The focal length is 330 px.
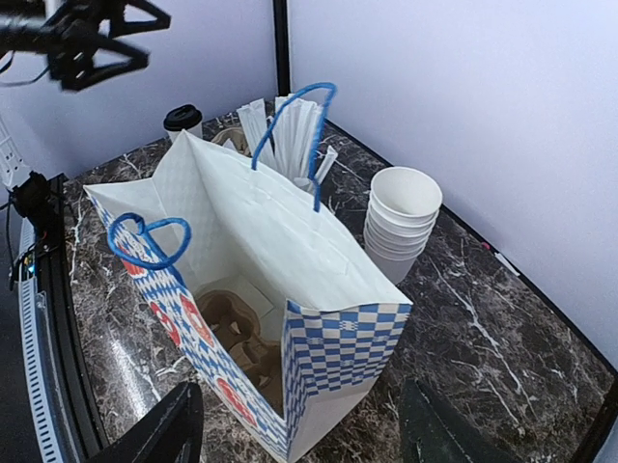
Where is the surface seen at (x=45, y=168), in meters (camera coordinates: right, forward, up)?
(-0.694, 0.709, 0.174)

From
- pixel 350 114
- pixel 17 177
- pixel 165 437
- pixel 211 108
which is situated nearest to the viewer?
pixel 165 437

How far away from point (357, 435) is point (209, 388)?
0.677 feet

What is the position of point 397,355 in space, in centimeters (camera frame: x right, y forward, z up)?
(13.8, 43.4, -17.5)

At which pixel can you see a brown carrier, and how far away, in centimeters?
(236, 339), 44.8 centimeters

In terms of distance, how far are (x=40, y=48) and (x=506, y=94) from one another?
0.610 m

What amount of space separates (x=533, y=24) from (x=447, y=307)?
459 mm

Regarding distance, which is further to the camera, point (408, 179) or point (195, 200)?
point (408, 179)

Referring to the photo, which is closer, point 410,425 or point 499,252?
point 410,425

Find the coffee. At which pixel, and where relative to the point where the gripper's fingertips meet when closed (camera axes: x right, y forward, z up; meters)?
[183,120], offset (-0.251, 0.564, 0.294)

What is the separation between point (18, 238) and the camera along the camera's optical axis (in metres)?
0.589

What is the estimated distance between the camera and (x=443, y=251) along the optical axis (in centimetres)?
55.7

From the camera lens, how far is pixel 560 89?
13.56 inches

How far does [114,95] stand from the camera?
2.372 feet

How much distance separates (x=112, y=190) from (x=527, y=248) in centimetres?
63.7

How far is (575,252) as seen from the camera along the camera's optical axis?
418mm

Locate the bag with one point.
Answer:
(337, 347)

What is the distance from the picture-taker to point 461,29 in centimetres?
43.9

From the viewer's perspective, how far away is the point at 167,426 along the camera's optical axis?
66mm

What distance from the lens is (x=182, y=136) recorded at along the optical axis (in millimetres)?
313
